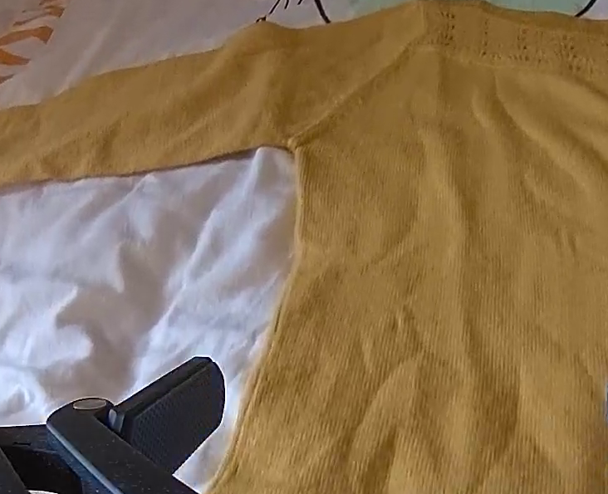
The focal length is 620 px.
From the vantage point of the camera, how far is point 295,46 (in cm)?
41.1

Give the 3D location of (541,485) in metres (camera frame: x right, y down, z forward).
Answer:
(0.077, 0.081, 0.186)

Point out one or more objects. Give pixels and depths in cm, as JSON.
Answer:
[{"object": "white duvet", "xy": [51, 269], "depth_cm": 31.0}, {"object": "mustard-yellow knitted sweater", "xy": [591, 211], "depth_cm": 25.9}]

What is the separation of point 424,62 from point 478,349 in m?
0.209

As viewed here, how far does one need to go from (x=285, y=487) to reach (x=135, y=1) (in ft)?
1.543

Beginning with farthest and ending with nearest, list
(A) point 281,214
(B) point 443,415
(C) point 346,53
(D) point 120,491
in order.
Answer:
(C) point 346,53 → (A) point 281,214 → (B) point 443,415 → (D) point 120,491

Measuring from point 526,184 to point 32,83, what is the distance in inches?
15.49

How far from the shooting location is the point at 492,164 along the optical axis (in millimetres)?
294

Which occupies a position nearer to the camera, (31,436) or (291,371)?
(31,436)

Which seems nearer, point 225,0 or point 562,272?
point 562,272

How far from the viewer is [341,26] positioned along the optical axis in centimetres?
42.4

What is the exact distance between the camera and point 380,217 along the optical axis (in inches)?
11.38

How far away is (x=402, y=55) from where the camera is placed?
38.1 centimetres

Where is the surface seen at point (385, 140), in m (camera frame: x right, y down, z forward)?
(0.043, -0.057, 0.325)

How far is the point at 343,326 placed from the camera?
0.819 ft

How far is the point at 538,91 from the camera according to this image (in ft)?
1.053

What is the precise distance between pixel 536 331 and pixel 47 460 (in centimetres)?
19.1

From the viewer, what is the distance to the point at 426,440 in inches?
8.25
